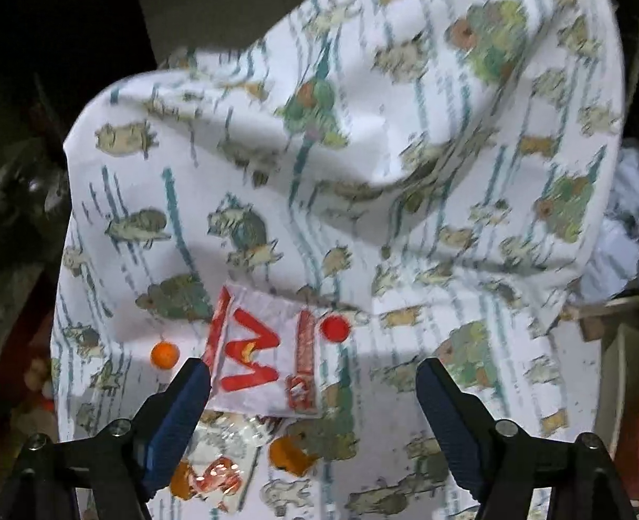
The depth of pixel (296,265) is 26.3 cm.
In the real scene, pixel (376,350) and pixel (452,505) are separated by 17.2 cm, point to point.
Along the camera's viewing axis, pixel (108,506) is 4.1 cm out.
Pixel (452,505) has a depth from the camera of 19.9 cm.
The segment joining pixel (507,345) and pixel (296,265) has a length of 23.6 cm.
Between pixel (417,78) and pixel (376,350), the one more in the foreground is pixel (417,78).
Pixel (564,286) lies at roughly 31.6 cm from the camera.
